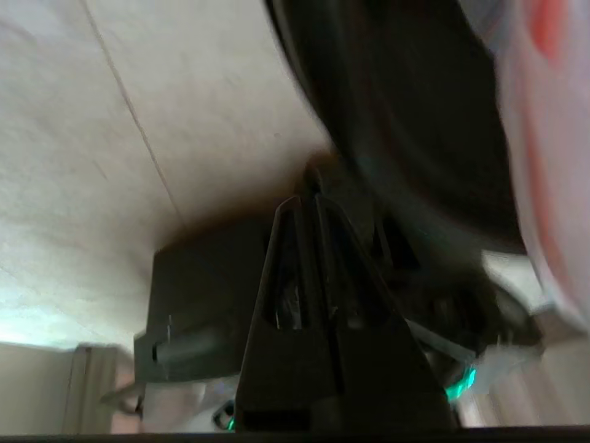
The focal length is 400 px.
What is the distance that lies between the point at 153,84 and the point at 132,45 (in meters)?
0.043

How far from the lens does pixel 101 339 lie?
91.5 centimetres

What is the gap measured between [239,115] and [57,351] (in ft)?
2.699

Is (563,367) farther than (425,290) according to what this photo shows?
Yes

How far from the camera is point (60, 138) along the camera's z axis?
0.413m

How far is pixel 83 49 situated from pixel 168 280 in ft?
0.872

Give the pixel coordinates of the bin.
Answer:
(409, 122)

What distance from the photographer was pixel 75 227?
54.7 centimetres

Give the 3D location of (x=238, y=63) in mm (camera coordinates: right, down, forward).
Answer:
(-55, -149, 374)

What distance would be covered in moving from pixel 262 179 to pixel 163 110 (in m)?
0.158

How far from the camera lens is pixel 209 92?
0.397 meters

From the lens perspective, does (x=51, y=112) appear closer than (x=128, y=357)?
Yes

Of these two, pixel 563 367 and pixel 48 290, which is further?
pixel 563 367

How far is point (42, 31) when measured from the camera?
320mm

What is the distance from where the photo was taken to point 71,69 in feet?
1.153

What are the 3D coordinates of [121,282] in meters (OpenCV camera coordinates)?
(-0.313, 0.110, 0.692)

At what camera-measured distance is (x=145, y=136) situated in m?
0.433

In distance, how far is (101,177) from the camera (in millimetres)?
471
